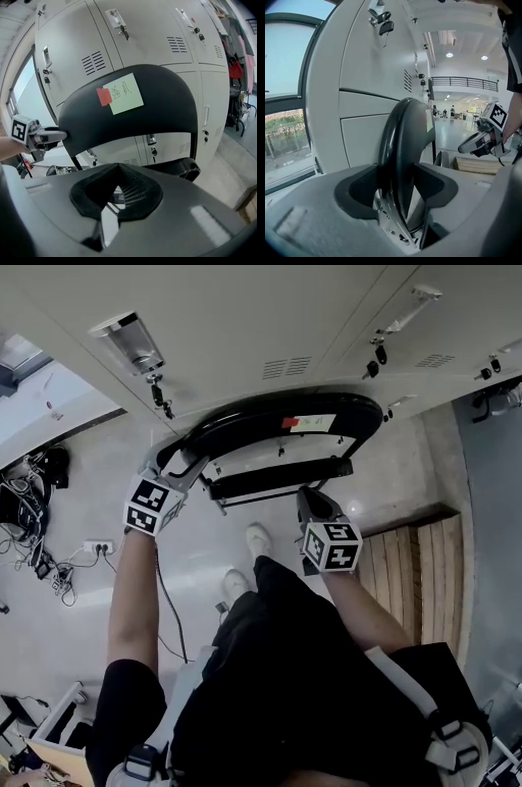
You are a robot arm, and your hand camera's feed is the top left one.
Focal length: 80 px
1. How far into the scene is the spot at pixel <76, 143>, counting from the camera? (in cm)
21.1 centimetres, roughly.
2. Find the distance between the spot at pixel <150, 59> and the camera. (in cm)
The camera is 17.5 centimetres from the spot at pixel <150, 59>.
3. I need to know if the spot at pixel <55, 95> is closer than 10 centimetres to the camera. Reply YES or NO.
NO
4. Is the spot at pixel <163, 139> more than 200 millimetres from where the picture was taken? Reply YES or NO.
YES
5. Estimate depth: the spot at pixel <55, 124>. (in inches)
Close to 36.4 inches.
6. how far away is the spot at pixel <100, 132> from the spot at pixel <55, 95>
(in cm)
Roughly 24.1 centimetres.
